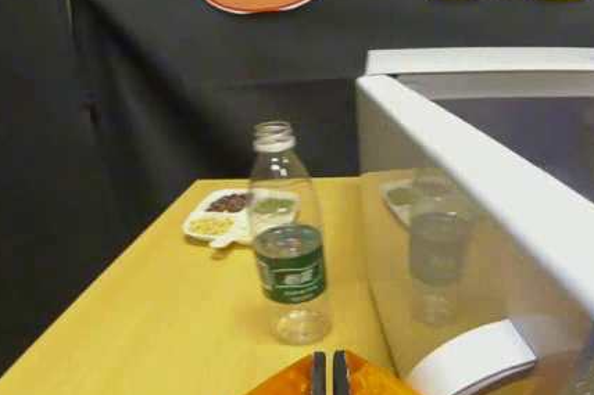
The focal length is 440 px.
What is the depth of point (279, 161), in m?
0.330
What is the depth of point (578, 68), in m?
0.362
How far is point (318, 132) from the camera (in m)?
0.827
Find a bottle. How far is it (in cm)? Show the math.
Pixel: (286, 203)
Opposite edges: (251, 236), (321, 229)
Size in the image = sqrt((321 - 251)^2 + (236 - 229)^2) = 70 px
True size ≈ 5.6 cm
Depth = focal length * true size / size in the image = 440 * 5.6 / 70 = 35.2 cm
